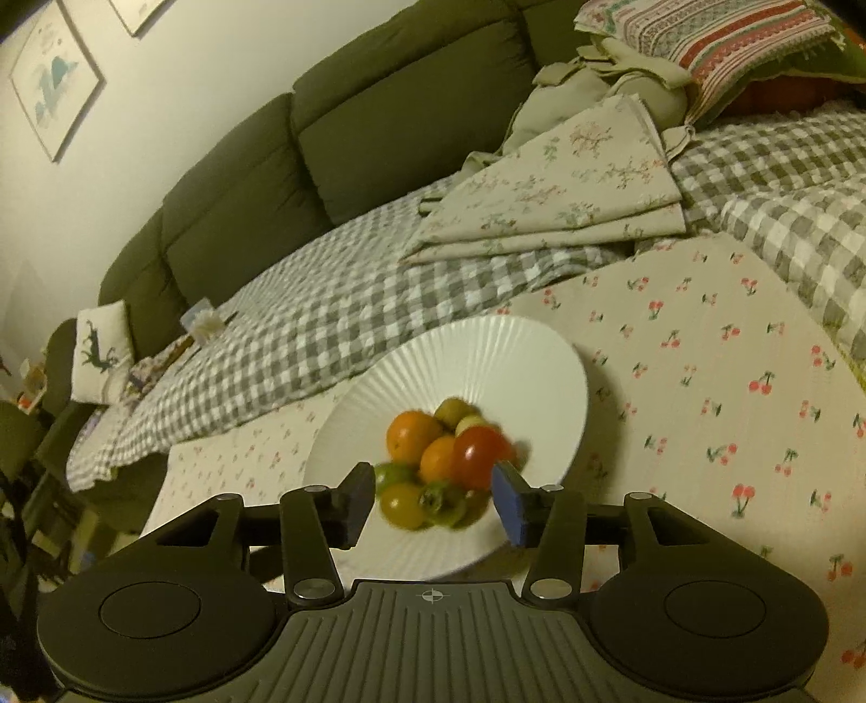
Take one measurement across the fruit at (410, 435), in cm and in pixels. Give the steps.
True size ≈ 3.9 cm
Opposite edges: (392, 458), (428, 414)
Size in pixels = √((428 - 392)² + (458 - 414)²) = 57 px
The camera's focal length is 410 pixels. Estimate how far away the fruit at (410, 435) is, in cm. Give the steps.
Depth = focal length · true size / size in pixels = 410 · 3.9 / 57 = 28.1 cm
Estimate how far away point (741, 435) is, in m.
0.170
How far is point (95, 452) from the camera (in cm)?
83.4
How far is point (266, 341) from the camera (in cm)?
50.8
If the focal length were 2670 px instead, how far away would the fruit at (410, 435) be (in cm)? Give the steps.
Depth = focal length · true size / size in pixels = 2670 · 3.9 / 57 = 182.7 cm
